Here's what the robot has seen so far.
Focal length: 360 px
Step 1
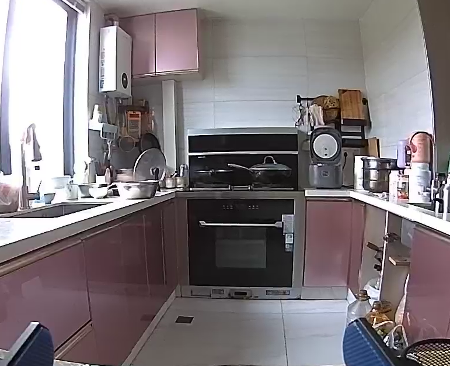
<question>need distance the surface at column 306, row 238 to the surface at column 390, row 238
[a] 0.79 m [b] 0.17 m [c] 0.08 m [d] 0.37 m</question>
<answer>[a] 0.79 m</answer>
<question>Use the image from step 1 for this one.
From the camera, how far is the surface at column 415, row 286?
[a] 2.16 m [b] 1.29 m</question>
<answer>[b] 1.29 m</answer>
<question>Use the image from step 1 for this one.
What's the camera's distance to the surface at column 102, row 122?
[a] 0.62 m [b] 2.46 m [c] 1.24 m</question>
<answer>[b] 2.46 m</answer>
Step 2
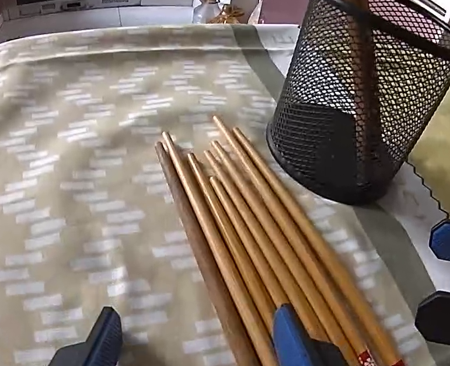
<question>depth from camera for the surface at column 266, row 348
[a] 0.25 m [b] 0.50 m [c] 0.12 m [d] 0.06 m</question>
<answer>[c] 0.12 m</answer>
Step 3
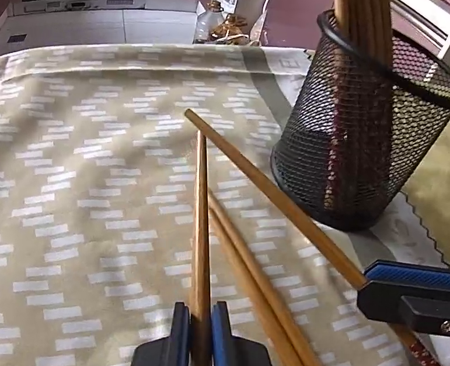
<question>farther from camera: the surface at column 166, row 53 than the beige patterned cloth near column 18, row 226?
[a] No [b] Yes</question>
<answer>[b] Yes</answer>
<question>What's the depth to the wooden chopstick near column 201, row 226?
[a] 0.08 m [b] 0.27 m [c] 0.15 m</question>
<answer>[c] 0.15 m</answer>
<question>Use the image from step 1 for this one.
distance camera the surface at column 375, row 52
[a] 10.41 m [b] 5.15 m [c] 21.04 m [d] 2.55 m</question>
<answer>[d] 2.55 m</answer>
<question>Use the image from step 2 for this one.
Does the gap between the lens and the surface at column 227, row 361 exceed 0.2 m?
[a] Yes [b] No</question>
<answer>[b] No</answer>
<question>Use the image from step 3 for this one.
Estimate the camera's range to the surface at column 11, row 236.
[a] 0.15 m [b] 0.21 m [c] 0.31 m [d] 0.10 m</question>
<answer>[a] 0.15 m</answer>
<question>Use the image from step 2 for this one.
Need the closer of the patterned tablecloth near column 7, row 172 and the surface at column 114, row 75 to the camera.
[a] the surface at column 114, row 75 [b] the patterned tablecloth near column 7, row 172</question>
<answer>[b] the patterned tablecloth near column 7, row 172</answer>
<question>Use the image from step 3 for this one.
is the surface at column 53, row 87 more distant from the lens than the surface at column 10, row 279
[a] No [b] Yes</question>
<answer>[b] Yes</answer>
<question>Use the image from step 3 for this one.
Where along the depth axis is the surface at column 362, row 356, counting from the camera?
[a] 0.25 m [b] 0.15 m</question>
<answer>[b] 0.15 m</answer>
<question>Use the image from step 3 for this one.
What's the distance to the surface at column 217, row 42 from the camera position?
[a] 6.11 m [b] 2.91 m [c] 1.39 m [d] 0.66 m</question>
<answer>[c] 1.39 m</answer>
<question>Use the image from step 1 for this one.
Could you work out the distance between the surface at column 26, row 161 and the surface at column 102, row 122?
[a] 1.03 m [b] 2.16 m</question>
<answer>[a] 1.03 m</answer>
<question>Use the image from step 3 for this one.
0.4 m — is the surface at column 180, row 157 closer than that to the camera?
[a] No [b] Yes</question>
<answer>[b] Yes</answer>
